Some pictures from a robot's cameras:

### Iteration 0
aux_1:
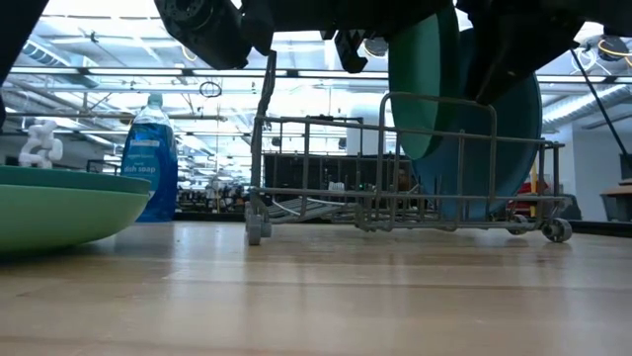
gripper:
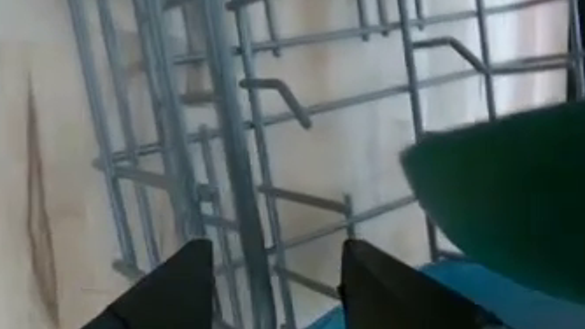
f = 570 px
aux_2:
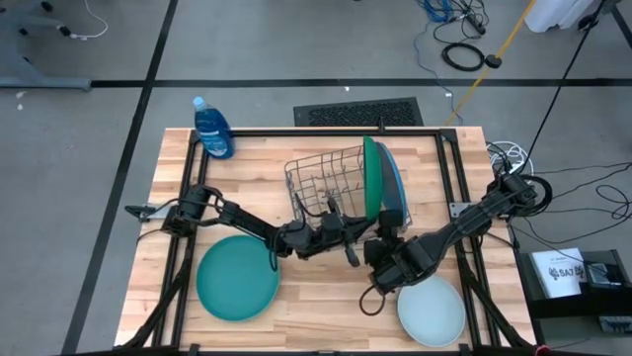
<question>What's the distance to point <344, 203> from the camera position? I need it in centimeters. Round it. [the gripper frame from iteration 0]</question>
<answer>Measured from the camera, point <344, 203> is 32 cm away.</answer>
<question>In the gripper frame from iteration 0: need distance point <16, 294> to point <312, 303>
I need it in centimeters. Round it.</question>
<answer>The estimated distance from point <312, 303> to point <16, 294> is 16 cm.</answer>

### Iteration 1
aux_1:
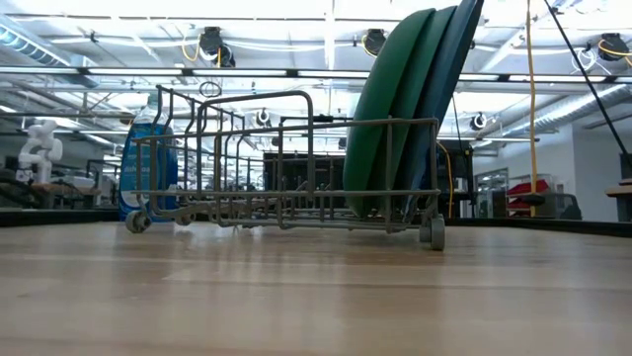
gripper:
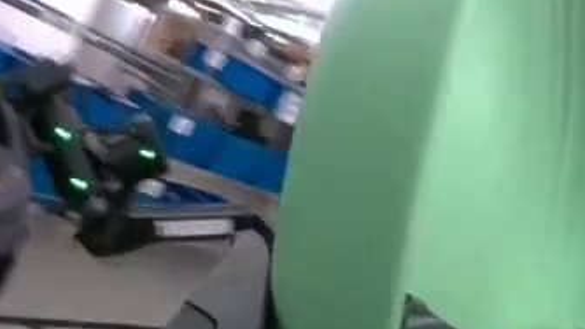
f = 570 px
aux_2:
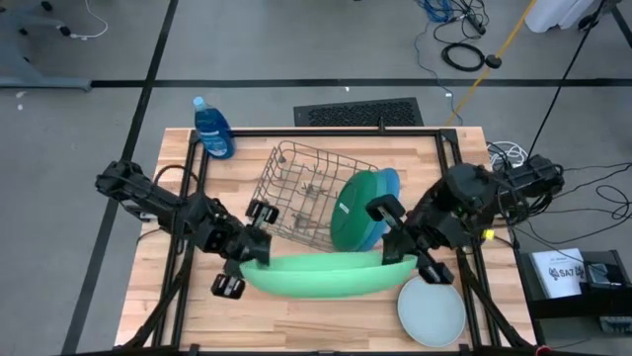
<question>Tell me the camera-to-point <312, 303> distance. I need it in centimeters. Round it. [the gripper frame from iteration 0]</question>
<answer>From where the picture was taken, point <312, 303> is about 31 cm away.</answer>
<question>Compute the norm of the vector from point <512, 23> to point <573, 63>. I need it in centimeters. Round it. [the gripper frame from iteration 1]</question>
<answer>As the crow flies, point <512, 23> to point <573, 63> is 4 cm.</answer>
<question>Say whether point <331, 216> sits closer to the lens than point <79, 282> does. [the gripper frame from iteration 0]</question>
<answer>no</answer>
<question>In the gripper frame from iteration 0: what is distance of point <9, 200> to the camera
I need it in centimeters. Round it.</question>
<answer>The camera sees point <9, 200> at a depth of 20 cm.</answer>
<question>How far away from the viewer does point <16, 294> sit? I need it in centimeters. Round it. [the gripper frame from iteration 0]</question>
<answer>The estimated depth of point <16, 294> from the camera is 21 cm.</answer>
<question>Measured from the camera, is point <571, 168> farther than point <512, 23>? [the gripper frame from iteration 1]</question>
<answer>yes</answer>
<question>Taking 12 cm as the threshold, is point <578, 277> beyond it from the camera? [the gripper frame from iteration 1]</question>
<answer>yes</answer>
